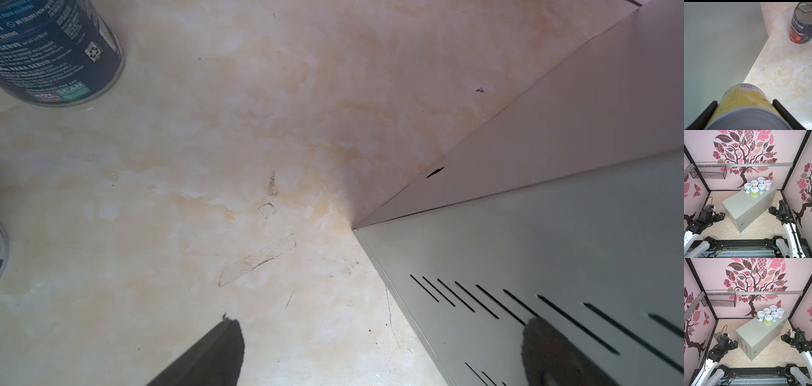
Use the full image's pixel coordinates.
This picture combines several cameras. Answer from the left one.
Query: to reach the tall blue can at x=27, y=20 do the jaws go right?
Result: no
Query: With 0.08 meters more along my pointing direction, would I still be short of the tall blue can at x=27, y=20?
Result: yes
